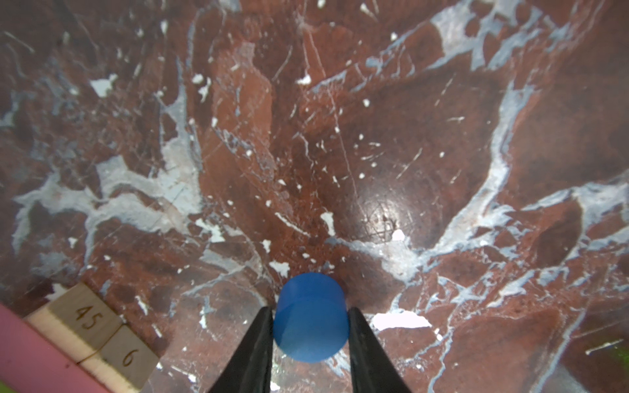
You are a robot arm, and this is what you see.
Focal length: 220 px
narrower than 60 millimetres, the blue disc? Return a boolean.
True
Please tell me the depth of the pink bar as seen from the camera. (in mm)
Approx. 83 millimetres.
